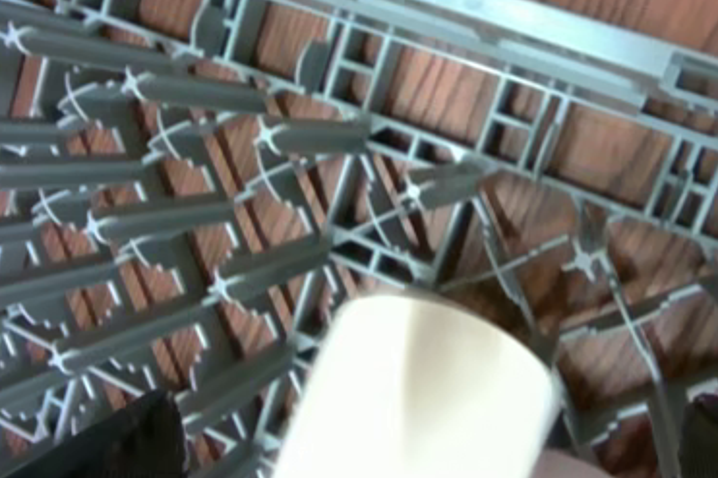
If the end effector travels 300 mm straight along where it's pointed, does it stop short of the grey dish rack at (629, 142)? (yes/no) No
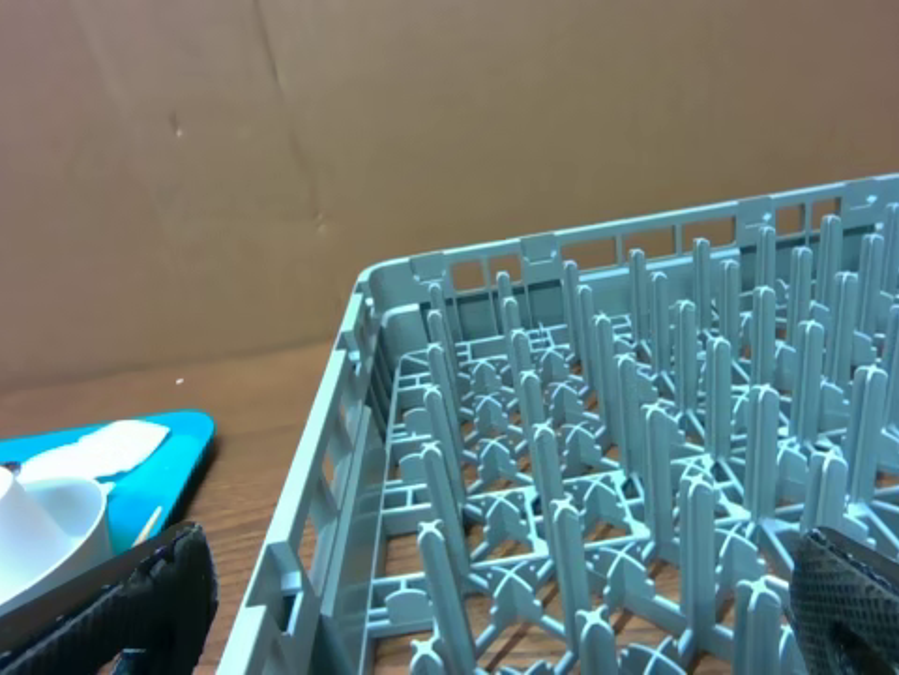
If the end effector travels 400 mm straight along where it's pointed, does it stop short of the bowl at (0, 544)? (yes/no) No
